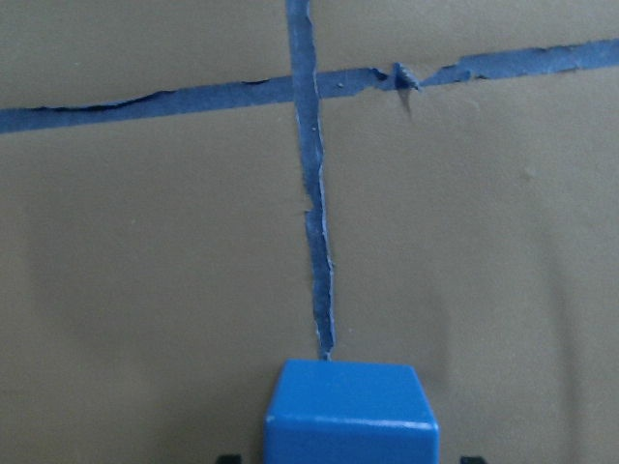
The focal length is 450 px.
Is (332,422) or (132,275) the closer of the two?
(332,422)

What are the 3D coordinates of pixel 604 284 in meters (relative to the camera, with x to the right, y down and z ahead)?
(0.110, 0.020, 0.167)

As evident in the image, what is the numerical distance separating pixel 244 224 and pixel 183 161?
3.5cm

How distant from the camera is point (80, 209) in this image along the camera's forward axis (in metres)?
0.182

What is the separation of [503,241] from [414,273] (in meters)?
0.035

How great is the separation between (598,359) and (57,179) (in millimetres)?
223

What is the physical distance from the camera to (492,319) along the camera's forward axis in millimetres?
171

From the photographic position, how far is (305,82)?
0.564ft

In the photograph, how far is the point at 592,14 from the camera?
16.2cm

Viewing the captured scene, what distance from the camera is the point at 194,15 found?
174mm

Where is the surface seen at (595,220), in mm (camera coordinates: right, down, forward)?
(106, -4, 166)

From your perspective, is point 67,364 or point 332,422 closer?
point 332,422

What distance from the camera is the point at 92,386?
185 millimetres

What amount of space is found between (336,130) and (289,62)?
0.032m

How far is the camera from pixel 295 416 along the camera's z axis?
13.0 cm

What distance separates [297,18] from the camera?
171 mm

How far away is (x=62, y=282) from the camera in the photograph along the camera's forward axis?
18.4 cm

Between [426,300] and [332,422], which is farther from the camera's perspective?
[426,300]

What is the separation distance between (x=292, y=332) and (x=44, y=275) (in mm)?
105

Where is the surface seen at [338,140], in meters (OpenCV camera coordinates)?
(0.011, -0.035, 0.172)

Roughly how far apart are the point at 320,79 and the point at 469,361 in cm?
12.2
